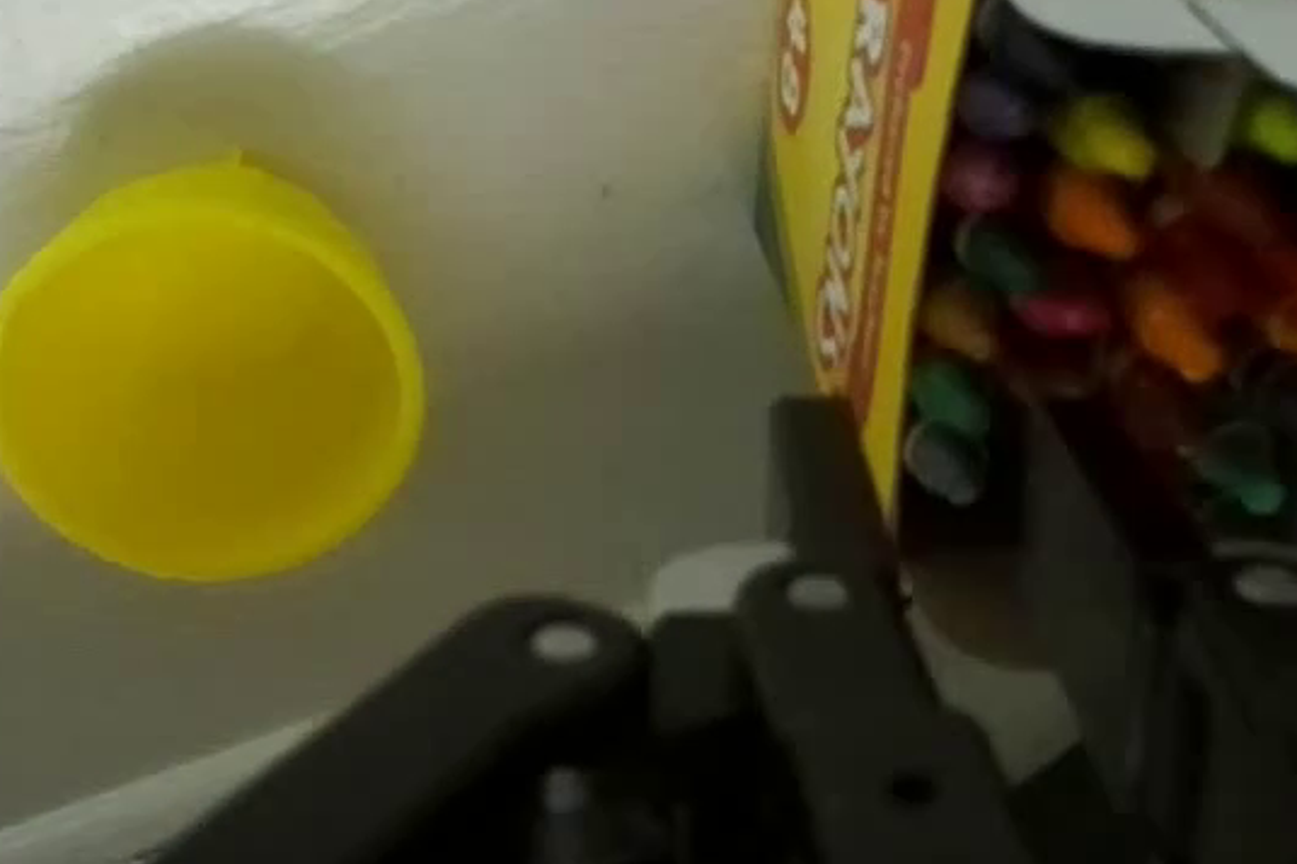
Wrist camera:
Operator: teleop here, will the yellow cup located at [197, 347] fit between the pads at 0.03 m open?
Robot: no
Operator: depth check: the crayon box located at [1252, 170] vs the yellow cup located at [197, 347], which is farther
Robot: the yellow cup
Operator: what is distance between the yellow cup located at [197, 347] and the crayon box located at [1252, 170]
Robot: about 16 cm
